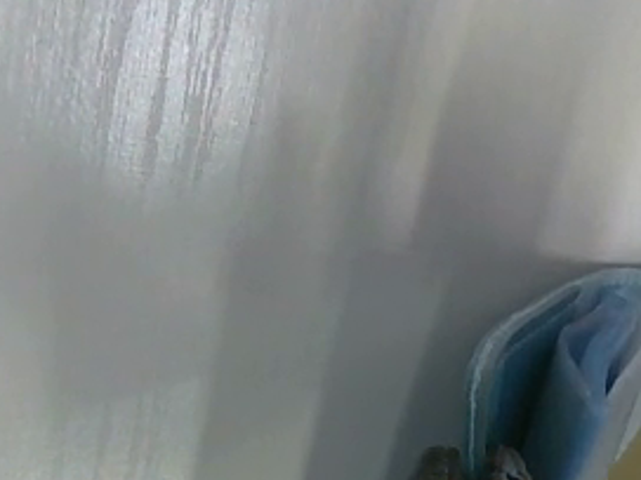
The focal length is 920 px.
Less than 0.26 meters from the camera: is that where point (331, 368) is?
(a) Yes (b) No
a
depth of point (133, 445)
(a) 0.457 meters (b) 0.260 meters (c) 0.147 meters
c
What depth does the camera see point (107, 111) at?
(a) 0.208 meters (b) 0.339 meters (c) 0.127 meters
c
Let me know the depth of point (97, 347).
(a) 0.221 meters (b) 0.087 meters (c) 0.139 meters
c
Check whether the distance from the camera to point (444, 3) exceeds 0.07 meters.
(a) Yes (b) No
a
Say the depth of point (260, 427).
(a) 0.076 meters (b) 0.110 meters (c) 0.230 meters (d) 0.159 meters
d
